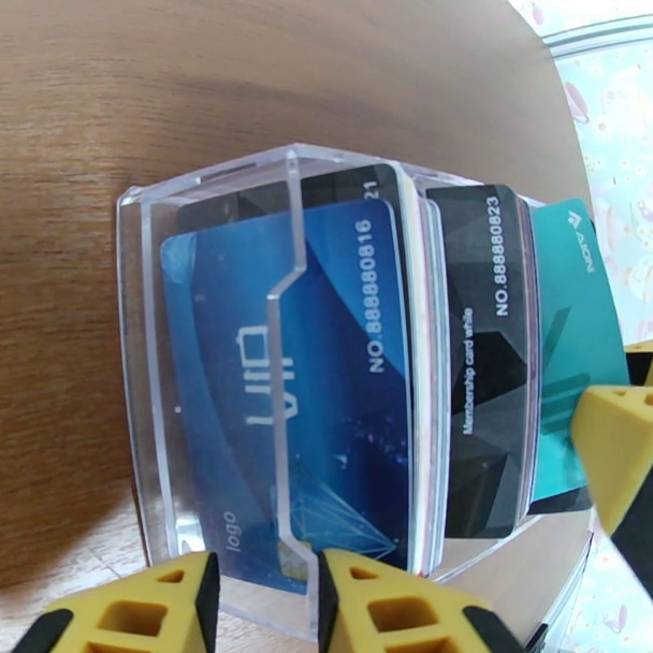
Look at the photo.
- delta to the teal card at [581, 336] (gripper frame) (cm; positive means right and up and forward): 8, 4, 3
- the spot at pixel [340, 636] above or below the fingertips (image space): below
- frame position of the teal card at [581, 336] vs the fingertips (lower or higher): higher
